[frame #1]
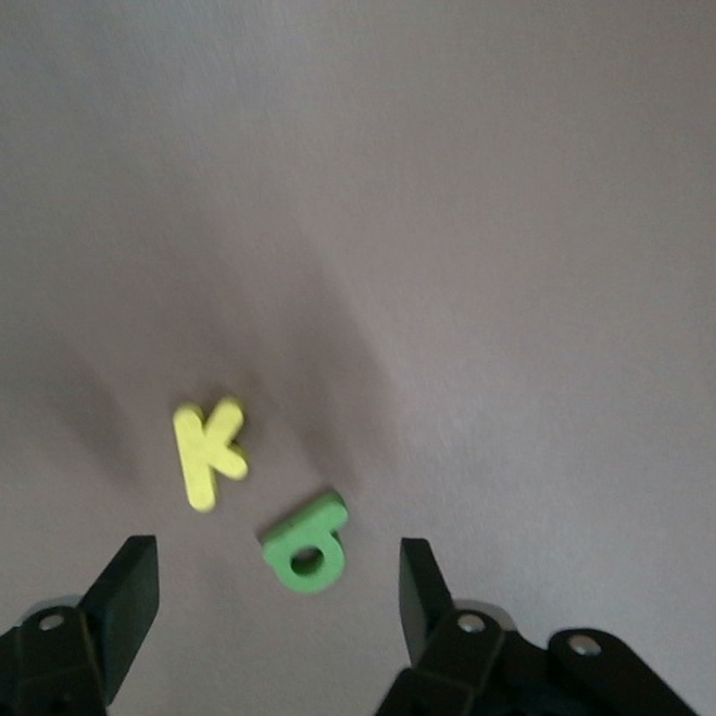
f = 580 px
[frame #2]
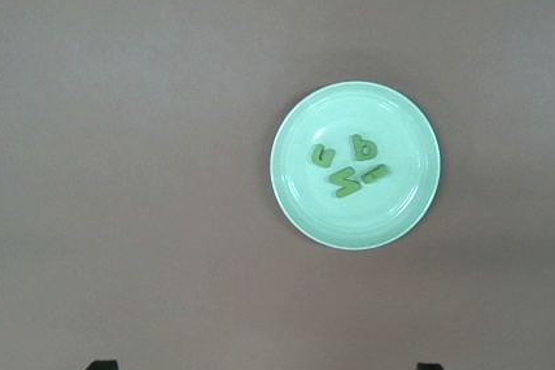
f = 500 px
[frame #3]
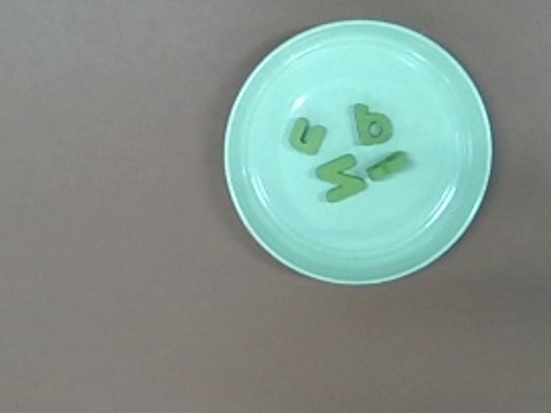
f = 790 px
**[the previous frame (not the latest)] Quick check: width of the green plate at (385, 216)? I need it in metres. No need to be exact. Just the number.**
0.20

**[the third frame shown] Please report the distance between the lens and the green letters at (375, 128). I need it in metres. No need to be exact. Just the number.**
0.61

